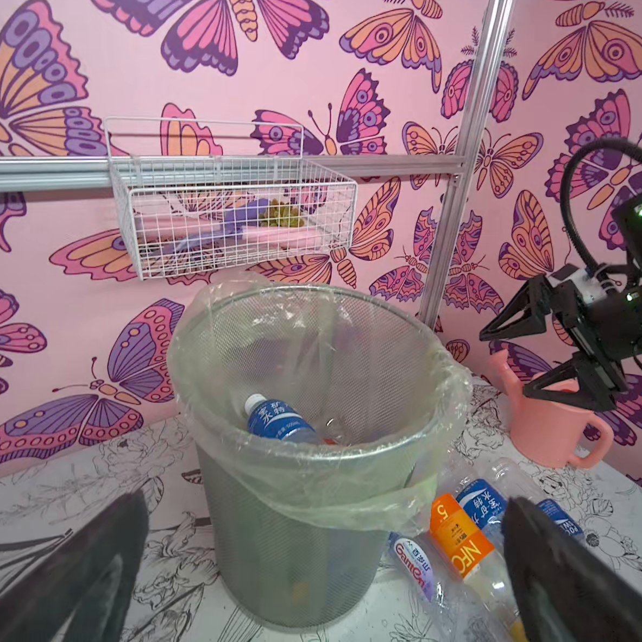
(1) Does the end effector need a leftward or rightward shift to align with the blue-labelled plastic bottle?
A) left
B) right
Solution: A
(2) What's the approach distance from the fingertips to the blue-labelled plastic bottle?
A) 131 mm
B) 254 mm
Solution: B
